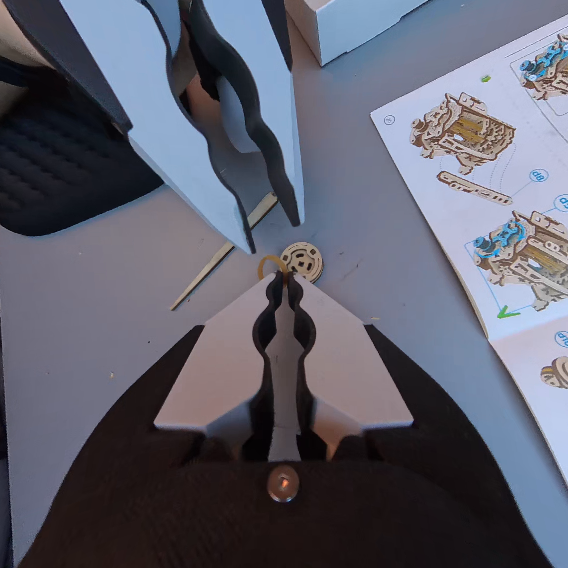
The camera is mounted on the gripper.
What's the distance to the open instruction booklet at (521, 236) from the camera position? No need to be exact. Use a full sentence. Along the camera's viewing axis, the open instruction booklet at (521, 236) is 14 cm out.
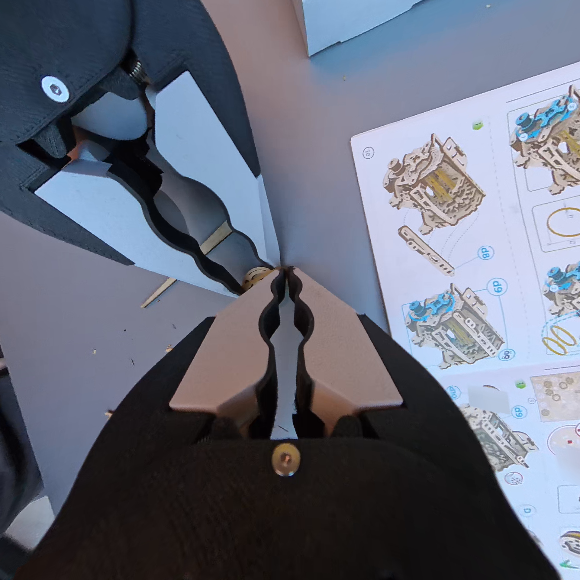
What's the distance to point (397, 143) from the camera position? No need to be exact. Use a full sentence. Along the camera's viewing axis, point (397, 143) is 14 cm out.
